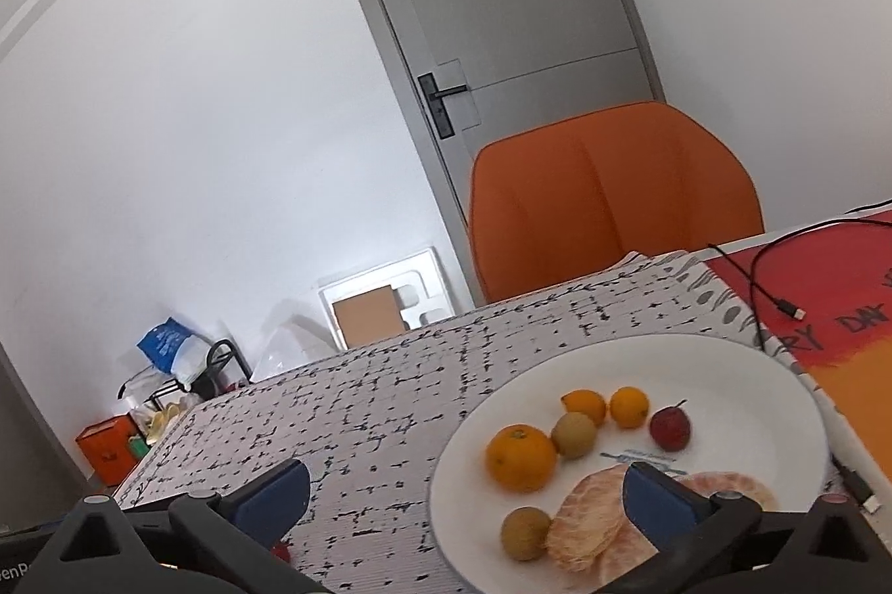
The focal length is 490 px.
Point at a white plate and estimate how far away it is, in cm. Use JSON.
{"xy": [758, 424], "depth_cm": 23.2}
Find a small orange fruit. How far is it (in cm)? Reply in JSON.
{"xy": [630, 407], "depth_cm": 27.9}
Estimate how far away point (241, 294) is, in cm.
183.6
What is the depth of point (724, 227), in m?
0.679
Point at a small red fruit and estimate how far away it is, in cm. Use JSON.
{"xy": [670, 424], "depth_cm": 25.4}
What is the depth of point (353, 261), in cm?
177.0
